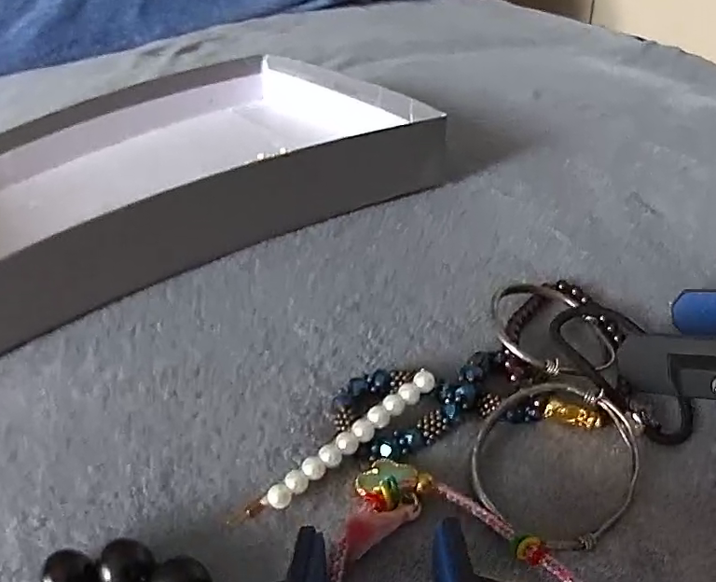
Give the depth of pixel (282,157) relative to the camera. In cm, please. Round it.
About 22 centimeters.
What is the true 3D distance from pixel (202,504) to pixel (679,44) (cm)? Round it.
About 153 centimeters.
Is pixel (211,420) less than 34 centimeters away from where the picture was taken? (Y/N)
Y.
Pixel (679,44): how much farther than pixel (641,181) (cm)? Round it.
About 89 centimeters.
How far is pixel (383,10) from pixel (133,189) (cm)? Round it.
About 73 centimeters.
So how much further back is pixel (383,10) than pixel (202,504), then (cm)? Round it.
About 73 centimeters.
